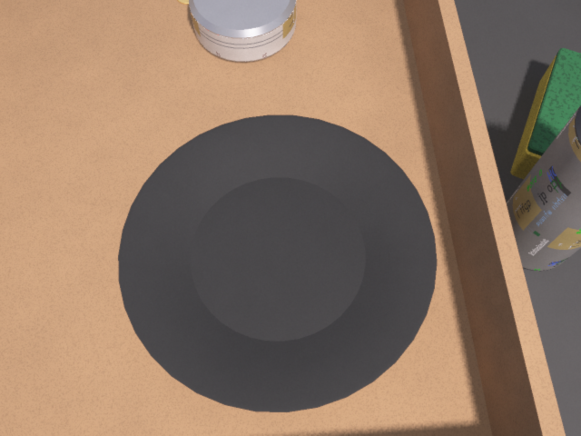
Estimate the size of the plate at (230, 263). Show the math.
Physical span: about 20.5 cm
Opposite edges: (118, 263), (436, 263)
Apparent span = 436 - 118 = 318 px
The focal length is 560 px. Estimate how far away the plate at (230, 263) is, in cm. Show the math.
Depth = focal length * physical span / apparent span = 560 * 20.5 / 318 = 36.1 cm
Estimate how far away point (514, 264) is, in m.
0.305
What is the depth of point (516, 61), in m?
0.459
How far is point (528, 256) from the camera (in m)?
0.364
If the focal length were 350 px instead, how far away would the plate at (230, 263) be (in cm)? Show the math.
Depth = focal length * physical span / apparent span = 350 * 20.5 / 318 = 22.6 cm
